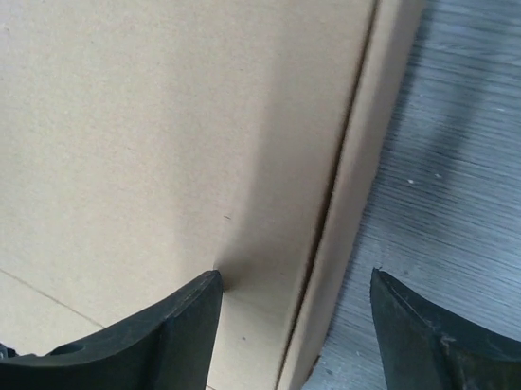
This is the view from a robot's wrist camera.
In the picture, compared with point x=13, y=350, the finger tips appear higher.
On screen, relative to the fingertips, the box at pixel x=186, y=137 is higher.
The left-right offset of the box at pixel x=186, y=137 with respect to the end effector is 4.1 cm to the left.
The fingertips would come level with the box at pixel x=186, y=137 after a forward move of 3.6 cm.
